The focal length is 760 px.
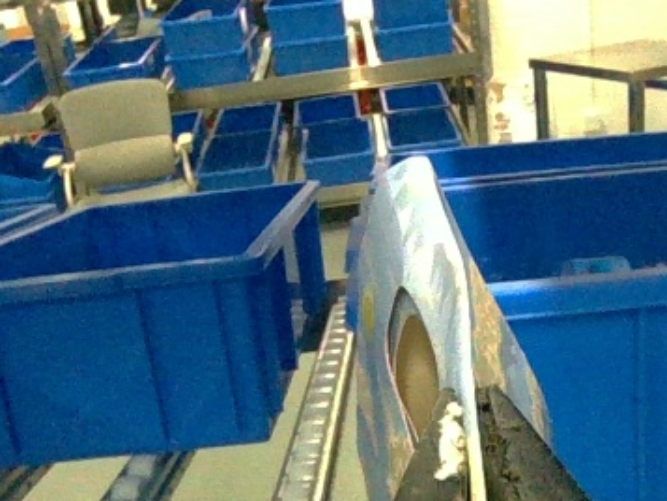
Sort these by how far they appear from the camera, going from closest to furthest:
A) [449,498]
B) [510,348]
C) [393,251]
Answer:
1. [449,498]
2. [510,348]
3. [393,251]

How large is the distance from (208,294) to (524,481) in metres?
0.57

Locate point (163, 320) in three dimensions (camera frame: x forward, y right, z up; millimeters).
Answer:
(642, -140, -58)

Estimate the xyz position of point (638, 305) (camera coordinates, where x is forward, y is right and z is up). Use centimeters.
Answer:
(34.3, 14.4, -2.6)

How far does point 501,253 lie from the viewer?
2.275 ft

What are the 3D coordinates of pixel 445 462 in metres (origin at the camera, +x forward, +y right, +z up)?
(0.080, 0.012, -0.023)

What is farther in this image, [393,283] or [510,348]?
[393,283]

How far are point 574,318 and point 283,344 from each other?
1.463 feet

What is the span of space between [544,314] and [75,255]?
31.61 inches

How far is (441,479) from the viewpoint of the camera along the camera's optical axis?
0.255ft

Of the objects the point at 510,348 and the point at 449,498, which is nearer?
the point at 449,498

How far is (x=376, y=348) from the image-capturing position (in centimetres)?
17.1

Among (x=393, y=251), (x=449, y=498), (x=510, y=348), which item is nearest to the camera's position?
(x=449, y=498)

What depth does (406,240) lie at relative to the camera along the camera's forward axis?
13.9 centimetres

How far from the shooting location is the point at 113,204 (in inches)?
41.65

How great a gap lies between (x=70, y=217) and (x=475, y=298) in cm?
96.8

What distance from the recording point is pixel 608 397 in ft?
1.20

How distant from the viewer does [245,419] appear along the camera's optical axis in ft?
2.19

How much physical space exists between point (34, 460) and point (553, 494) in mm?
696

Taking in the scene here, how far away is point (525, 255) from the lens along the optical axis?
27.36 inches

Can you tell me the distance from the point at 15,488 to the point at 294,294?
331mm

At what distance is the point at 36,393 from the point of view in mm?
669

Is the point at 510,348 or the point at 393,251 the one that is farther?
the point at 393,251
